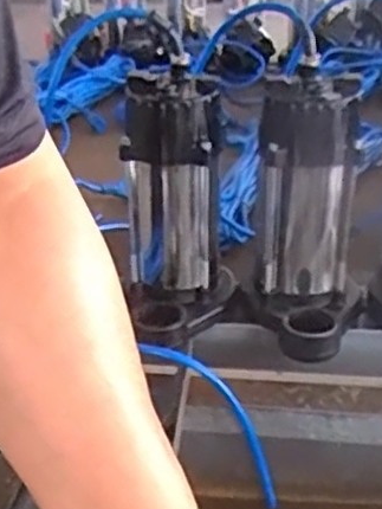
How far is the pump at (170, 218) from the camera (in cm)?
73.8
